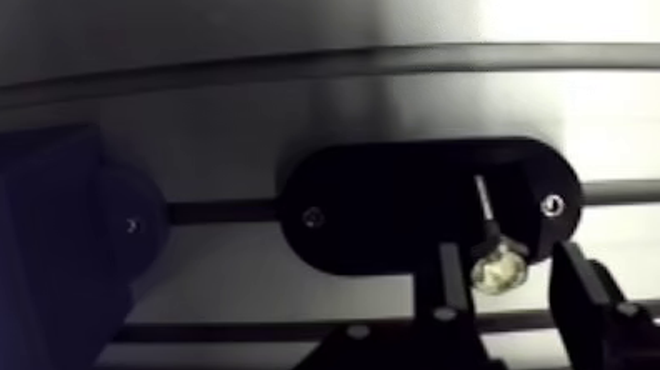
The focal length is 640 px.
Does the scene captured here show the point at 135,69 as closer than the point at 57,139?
No

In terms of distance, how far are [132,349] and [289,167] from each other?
0.106 m

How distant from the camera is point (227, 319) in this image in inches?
9.53

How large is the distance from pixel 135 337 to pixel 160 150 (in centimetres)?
8.4

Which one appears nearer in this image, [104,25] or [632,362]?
[632,362]

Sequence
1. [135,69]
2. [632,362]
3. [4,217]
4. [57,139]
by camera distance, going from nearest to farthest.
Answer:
[632,362]
[4,217]
[57,139]
[135,69]

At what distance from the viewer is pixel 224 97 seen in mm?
217

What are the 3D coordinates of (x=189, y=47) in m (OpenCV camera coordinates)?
(-0.049, -0.047, 0.213)

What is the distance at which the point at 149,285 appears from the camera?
0.241 meters

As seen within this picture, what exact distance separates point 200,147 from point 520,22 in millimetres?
118

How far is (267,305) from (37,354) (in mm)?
92

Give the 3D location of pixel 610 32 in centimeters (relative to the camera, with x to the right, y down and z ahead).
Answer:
(9.5, -5.3, 19.9)

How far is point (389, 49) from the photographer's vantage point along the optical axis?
0.704 feet

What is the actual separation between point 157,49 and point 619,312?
168 millimetres

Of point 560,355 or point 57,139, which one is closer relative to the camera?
point 57,139

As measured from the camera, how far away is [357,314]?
0.237 meters

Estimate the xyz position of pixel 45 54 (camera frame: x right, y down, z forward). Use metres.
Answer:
(-0.106, -0.049, 0.217)

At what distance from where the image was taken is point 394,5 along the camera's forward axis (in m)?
0.204

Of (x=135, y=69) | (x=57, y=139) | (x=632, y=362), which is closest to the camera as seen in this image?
(x=632, y=362)

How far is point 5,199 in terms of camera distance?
161 millimetres

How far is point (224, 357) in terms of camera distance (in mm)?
250

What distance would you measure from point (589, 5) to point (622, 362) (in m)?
0.134

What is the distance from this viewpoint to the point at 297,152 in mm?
221
